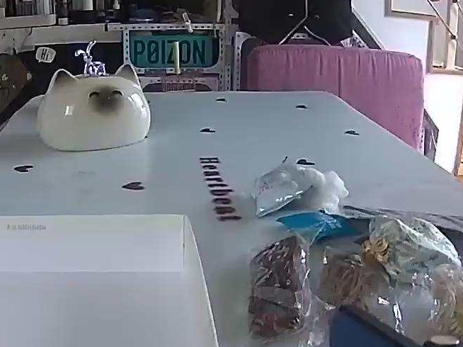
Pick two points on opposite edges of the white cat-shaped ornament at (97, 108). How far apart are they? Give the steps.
Actual size ≈ 17.4 cm
Edges: (36, 115), (149, 103)
Size in pixels = √((149 - 36)² + (115 - 103)²) = 114 px
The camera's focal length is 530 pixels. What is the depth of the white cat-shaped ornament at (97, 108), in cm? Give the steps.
Depth = focal length × actual size / size in pixels = 530 × 17.4 / 114 = 80.9 cm
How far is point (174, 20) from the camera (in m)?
2.05
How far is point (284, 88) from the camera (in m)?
1.92
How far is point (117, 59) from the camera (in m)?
2.09
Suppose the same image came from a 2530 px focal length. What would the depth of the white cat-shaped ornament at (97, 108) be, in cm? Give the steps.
Depth = focal length × actual size / size in pixels = 2530 × 17.4 / 114 = 386.2 cm
